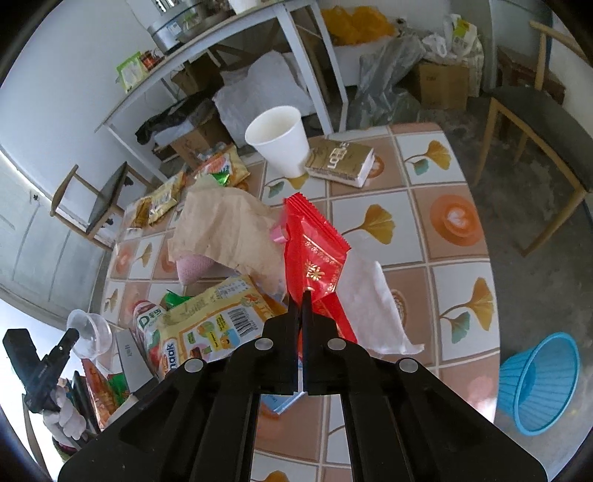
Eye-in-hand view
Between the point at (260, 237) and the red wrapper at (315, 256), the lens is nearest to the red wrapper at (315, 256).
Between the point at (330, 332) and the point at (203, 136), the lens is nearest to the point at (330, 332).
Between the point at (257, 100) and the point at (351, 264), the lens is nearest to the point at (351, 264).
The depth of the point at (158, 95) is 45 inches.
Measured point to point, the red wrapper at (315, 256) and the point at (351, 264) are 4 inches apart.
